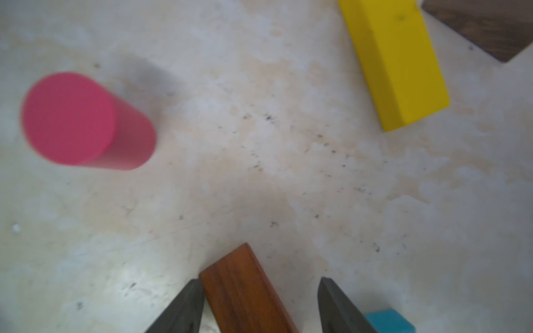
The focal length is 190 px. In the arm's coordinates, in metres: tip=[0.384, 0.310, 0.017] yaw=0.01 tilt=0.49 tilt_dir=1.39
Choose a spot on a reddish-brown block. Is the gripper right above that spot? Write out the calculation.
Reddish-brown block: pixel (230, 276)
Spot straight below the gripper: (263, 278)
Offset right in the image ≈ -0.016 m
Offset up in the image ≈ 0.008 m
Image right, in the arm's axes = (cos(yaw), sin(yaw)) = (cos(0.01), sin(0.01)) = (1.000, 0.010)
Image up, in the arm's axes = (-sin(yaw), cos(yaw)) = (-0.010, 1.000)
Move = offset right × image right + offset up × image up = -0.016 × (1.000, 0.010) + 0.008 × (-0.010, 1.000) = (-0.016, 0.008) m
New position = tip + move = (0.384, 0.310) + (-0.016, 0.008) = (0.368, 0.318) m
Length of the move = √((-0.016)² + 0.008²) = 0.018 m
Lined up (within 0.02 m)? 0.018 < 0.02, so yes
